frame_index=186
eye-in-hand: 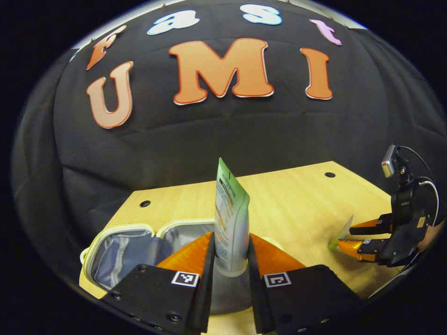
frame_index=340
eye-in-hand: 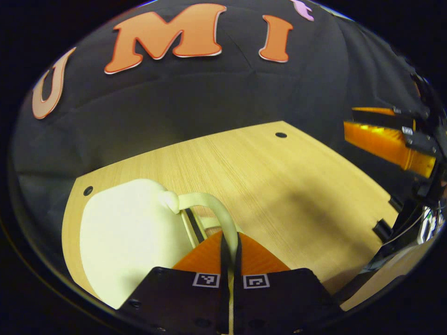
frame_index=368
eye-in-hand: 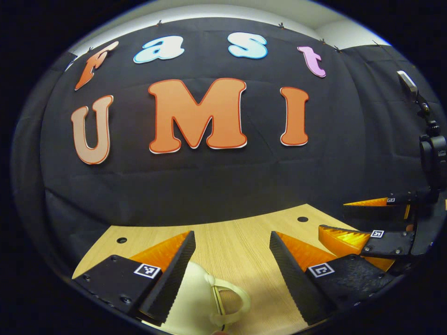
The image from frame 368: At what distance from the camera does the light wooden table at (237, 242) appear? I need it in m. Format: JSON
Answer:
{"estimate_m": 0.552}
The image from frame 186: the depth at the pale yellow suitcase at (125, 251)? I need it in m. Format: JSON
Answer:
{"estimate_m": 0.294}
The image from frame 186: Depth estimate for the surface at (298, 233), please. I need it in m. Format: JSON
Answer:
{"estimate_m": 0.329}
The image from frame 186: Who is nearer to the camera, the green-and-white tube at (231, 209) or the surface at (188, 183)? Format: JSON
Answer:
{"estimate": "green-and-white tube at (231, 209)"}
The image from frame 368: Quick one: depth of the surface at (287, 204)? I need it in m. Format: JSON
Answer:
{"estimate_m": 0.714}
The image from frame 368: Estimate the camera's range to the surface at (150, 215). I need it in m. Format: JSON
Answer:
{"estimate_m": 0.621}
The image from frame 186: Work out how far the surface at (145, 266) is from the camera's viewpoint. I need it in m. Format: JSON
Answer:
{"estimate_m": 0.064}
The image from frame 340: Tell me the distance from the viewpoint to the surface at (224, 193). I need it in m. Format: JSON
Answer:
{"estimate_m": 0.433}
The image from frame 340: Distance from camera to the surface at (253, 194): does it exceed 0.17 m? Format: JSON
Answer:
{"estimate": true}
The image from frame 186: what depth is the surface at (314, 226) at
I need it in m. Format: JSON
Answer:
{"estimate_m": 0.334}
